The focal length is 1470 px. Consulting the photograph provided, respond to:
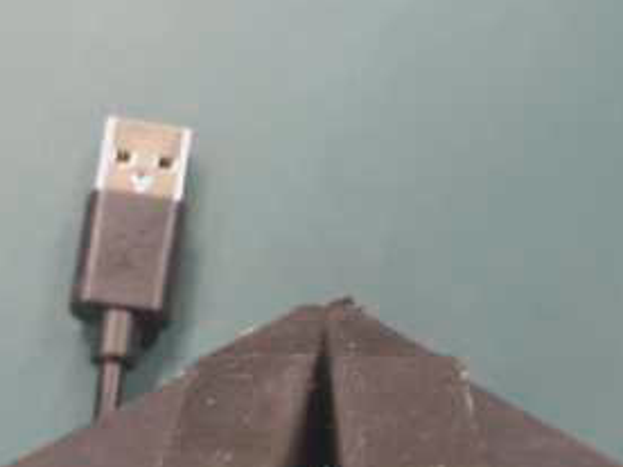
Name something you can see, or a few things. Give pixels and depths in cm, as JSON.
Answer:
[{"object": "plug", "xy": [134, 219], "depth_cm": 21.0}]

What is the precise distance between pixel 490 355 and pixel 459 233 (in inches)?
0.83

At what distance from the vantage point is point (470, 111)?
242 mm

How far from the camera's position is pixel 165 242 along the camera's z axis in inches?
8.27

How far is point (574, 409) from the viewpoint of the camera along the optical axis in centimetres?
21.9

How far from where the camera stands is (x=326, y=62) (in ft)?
0.796

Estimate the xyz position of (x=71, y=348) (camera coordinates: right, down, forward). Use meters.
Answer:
(-0.036, 0.017, 0.220)

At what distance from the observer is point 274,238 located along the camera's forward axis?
0.231m

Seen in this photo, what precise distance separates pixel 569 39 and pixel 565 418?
0.221 ft

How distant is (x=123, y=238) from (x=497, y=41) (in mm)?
76

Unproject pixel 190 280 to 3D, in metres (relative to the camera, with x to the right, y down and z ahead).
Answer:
(-0.019, 0.007, 0.225)

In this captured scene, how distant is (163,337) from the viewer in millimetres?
219

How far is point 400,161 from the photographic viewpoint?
0.778ft

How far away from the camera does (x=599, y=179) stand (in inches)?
9.39
